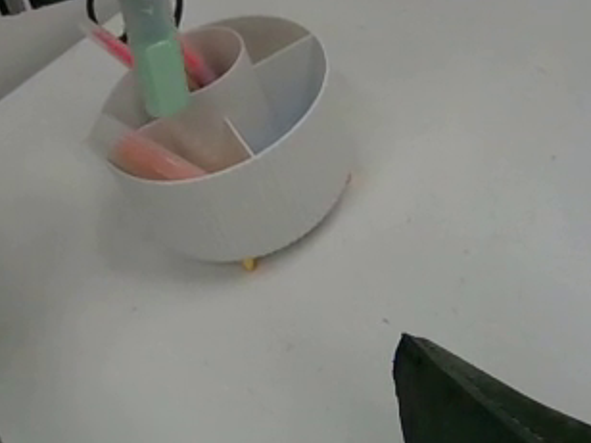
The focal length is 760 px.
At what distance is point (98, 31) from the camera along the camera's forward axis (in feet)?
1.371

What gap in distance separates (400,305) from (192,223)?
4.99 inches

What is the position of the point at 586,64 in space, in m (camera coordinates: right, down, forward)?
(0.188, -0.102, 0.525)

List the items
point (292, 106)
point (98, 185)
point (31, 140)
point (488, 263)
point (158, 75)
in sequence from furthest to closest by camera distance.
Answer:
1. point (31, 140)
2. point (98, 185)
3. point (292, 106)
4. point (488, 263)
5. point (158, 75)

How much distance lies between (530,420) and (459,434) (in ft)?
0.051

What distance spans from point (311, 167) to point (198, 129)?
0.224 feet

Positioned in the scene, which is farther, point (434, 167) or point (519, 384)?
point (434, 167)

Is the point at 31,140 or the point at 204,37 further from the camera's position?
the point at 31,140

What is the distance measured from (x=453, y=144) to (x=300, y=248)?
121 mm

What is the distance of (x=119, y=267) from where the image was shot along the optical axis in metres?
0.514

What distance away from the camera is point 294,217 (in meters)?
0.451

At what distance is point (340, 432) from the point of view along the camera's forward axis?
0.394 m

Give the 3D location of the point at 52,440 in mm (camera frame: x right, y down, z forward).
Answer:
(-145, 131, 435)

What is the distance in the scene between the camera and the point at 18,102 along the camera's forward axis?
68.9 centimetres

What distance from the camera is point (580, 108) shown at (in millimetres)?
501

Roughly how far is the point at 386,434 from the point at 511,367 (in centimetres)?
7.2

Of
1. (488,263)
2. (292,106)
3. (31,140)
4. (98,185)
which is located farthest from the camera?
(31,140)

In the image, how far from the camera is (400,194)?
492 mm

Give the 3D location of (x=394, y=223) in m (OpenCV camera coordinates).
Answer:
(0.059, 0.002, 0.478)

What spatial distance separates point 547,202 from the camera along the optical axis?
460 mm

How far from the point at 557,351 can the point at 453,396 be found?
30.0 cm

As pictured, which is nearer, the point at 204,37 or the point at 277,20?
the point at 204,37

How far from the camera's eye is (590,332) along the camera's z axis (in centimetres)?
39.9
